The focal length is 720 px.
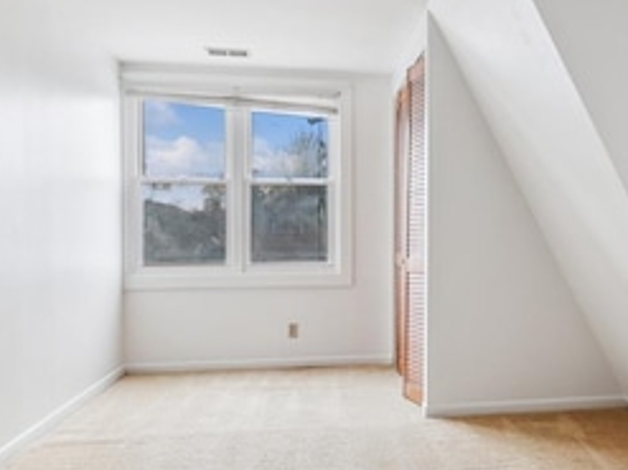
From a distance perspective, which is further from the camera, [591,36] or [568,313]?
[568,313]

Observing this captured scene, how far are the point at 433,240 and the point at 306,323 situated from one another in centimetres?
200

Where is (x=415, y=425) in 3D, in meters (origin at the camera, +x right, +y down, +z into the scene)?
(0.58, 1.06, 3.98)

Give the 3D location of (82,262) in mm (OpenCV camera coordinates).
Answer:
(-1340, 168, 4824)

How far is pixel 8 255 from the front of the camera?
3.71 meters

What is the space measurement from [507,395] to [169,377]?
8.59ft

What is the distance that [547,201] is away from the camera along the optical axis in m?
3.68

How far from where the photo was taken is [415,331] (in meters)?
4.60

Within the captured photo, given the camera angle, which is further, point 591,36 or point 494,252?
point 494,252

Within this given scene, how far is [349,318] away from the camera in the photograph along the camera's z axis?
5.88 m

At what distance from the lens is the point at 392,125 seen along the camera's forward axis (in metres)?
5.82

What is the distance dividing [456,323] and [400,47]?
6.58 ft

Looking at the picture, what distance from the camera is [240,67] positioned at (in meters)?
5.79

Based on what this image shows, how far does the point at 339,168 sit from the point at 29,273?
263cm

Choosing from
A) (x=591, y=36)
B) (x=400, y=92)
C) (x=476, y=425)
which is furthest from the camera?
(x=400, y=92)

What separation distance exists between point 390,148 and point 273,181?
38.2 inches

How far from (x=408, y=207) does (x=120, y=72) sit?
2.46 metres

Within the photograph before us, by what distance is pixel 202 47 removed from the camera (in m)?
5.23

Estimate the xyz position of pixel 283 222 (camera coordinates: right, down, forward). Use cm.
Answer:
(-19, -10, 602)

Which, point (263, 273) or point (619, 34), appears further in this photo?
point (263, 273)

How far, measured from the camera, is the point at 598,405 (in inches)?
164

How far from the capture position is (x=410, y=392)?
4.57 m

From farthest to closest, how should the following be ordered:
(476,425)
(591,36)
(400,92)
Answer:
(400,92) → (476,425) → (591,36)
